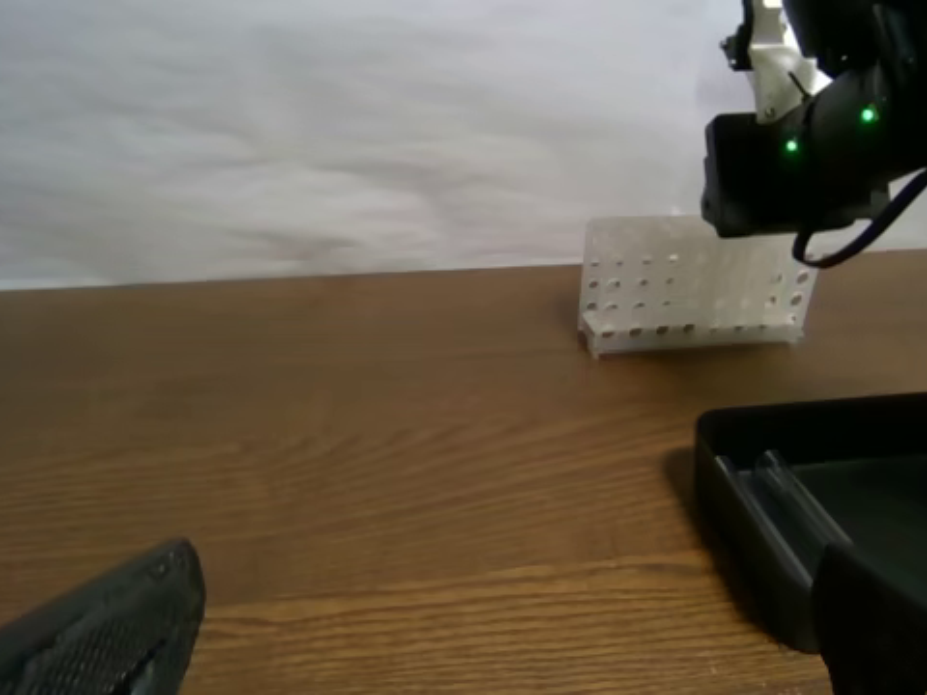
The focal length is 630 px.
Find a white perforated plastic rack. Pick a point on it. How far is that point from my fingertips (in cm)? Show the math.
Where the fingertips would meet: at (504, 580), depth ≈ 9.7 cm
White perforated plastic rack: at (684, 288), depth ≈ 47.2 cm
Ahead = object depth - fingertip depth = 47.2 - 9.7 = 37.5 cm
Right of the fingertips ≈ 13.6 cm
Down from the fingertips ≈ -8.2 cm
Total distance = sqrt(ahead^2 + right^2 + down^2) = sqrt(37.5^2 + 13.6^2 + (-8.2)^2) = 40.7 cm
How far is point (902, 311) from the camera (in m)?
0.566
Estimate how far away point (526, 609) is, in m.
0.290
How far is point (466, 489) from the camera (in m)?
0.359
